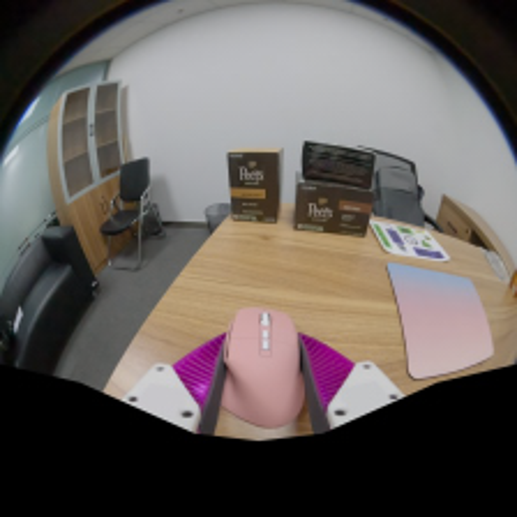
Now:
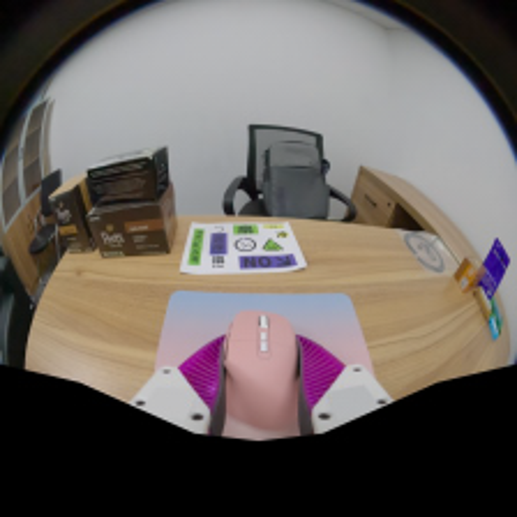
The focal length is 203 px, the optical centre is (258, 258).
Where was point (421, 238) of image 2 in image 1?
[492, 256]
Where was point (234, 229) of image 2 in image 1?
[398, 229]
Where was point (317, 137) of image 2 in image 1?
[411, 164]
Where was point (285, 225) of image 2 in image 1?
[425, 232]
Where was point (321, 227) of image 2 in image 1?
[444, 238]
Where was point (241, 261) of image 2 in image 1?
[414, 251]
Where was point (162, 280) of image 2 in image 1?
[372, 254]
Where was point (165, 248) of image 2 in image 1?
[363, 231]
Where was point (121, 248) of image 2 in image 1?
[323, 222]
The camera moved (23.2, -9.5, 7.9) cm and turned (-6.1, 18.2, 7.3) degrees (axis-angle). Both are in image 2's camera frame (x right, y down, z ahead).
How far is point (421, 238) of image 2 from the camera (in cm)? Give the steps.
Same point in image 1: (492, 256)
Lens distortion: too large to triangulate
Depth ~ 46.7 cm
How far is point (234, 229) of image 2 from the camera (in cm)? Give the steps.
Same point in image 1: (398, 229)
Lens distortion: too large to triangulate
Depth ~ 39.3 cm
